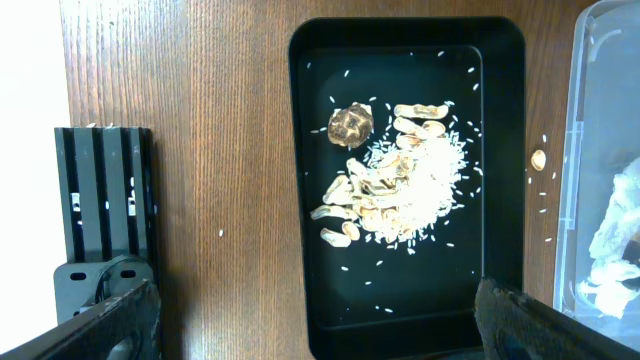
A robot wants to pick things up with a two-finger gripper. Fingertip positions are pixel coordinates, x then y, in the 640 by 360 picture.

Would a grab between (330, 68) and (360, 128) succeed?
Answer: No

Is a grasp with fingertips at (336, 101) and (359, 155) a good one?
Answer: Yes

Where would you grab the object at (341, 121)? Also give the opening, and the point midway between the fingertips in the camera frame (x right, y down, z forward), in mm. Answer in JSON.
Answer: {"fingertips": [[335, 99], [361, 156]], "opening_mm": 53, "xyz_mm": [23, -45, 275]}

